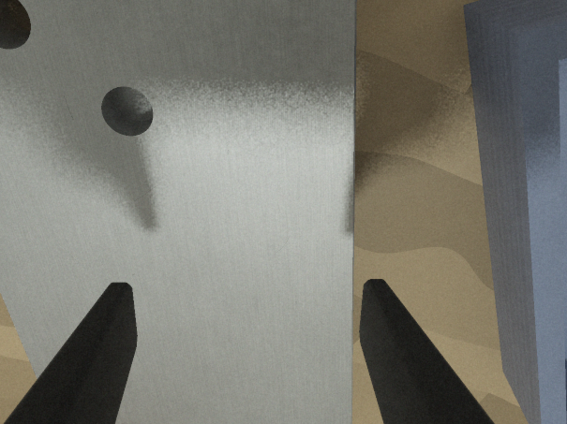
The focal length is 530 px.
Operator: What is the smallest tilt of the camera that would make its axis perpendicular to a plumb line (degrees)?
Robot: around 60°
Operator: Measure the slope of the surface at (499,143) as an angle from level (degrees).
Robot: around 90°
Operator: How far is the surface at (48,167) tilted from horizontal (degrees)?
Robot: around 0°
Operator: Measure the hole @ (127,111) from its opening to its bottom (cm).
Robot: around 1 cm
